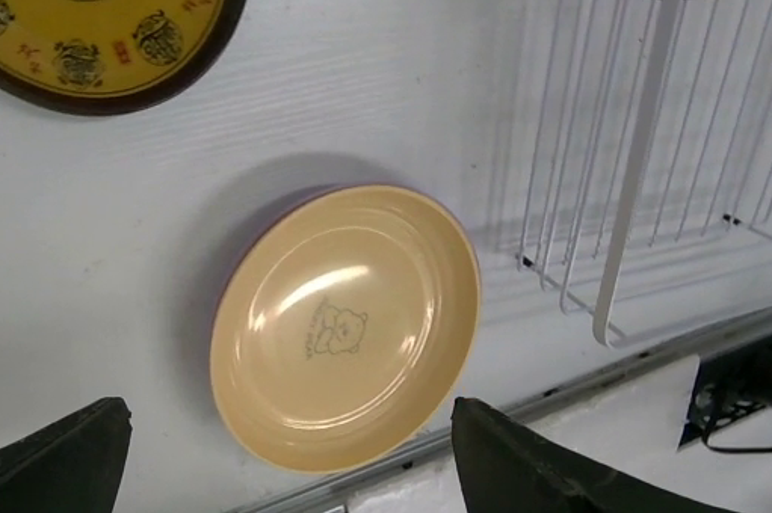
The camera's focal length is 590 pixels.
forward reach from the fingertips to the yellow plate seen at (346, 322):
0.183 meters
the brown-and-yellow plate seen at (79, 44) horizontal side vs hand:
left
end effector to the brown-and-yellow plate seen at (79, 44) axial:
0.201 meters
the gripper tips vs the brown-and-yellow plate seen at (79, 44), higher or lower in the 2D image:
lower
